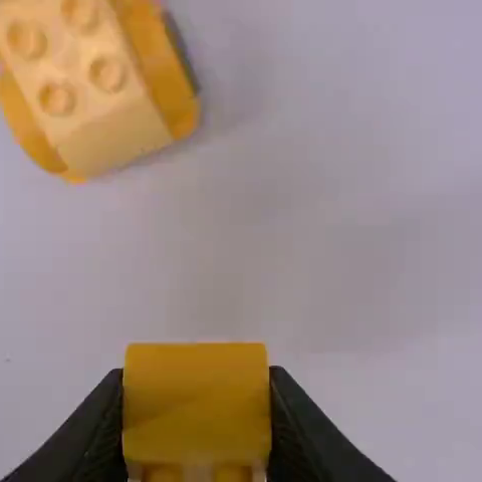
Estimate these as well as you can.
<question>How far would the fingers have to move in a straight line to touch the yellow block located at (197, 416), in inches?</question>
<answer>0.5</answer>
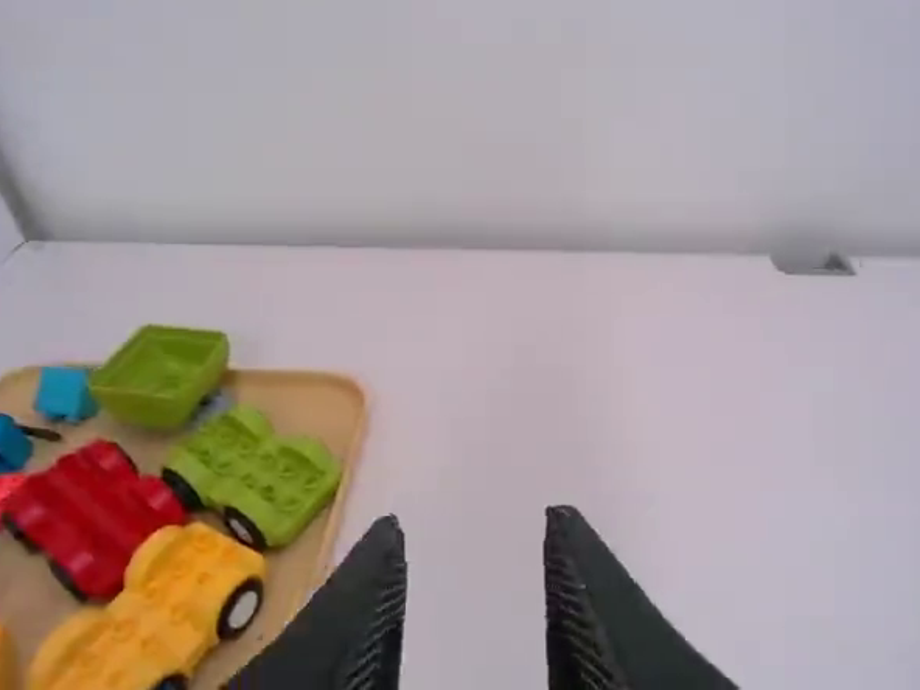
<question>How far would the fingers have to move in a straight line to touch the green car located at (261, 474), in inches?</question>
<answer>10.8</answer>
